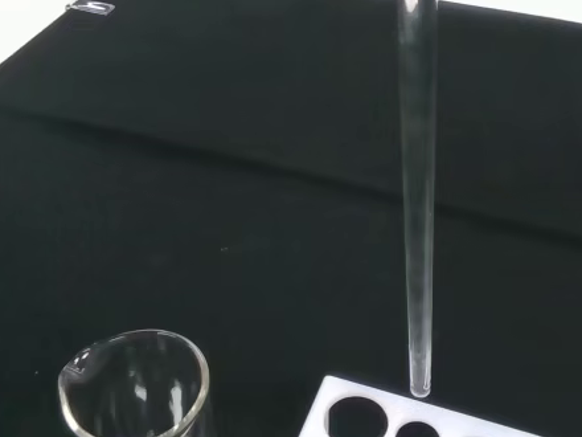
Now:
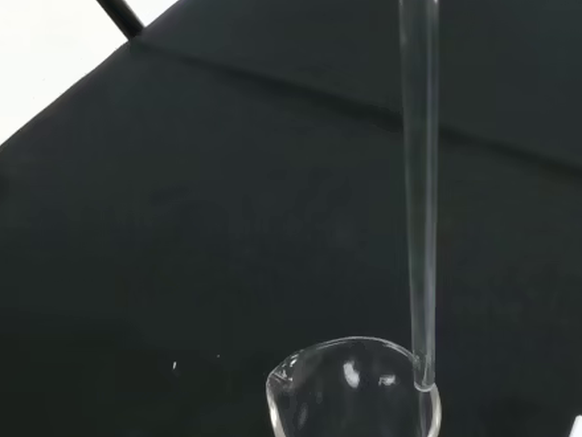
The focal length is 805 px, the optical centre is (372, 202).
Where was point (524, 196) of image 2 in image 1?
[321, 216]
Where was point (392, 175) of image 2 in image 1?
[205, 204]
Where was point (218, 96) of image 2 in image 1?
[44, 143]
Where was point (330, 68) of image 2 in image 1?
[151, 114]
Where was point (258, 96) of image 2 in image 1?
[82, 141]
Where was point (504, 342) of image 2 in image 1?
[297, 338]
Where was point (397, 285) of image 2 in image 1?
[205, 298]
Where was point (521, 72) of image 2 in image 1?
[325, 111]
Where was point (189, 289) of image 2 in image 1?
[10, 316]
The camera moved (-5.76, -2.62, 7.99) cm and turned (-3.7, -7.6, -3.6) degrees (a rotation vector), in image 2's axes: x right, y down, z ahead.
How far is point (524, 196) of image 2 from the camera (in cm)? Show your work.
In image 1: (321, 216)
Lens distortion: small
Without the rotation = (321, 216) rotated by (3.7, 7.6, 3.6) degrees = (429, 164)
Disparity in x = 429 - 524 = -95 px
Pixels from centre = 429 - 372 = 57 px
Depth = (focal length × move right - pixels from centre × move ahead) / disparity = (805 × (-5.76) - 57 × 7.99) / (-95) = (-4636.8 - 455.43) / (-95) = -5092.23 / (-95) = 53.6 cm
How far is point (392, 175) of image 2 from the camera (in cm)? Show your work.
In image 1: (205, 204)
Lens distortion: small
Without the rotation = (205, 204) rotated by (3.7, 7.6, 3.6) degrees = (316, 145)
Disparity in x = 316 - 392 = -76 px
Pixels from centre = 316 - 372 = -56 px
Depth = (focal length × move right - pixels from centre × move ahead) / disparity = (805 × (-5.76) - (-56) × 7.99) / (-76) = (-4636.8 - (-447.44)) / (-76) = -4189.36 / (-76) = 55.1 cm
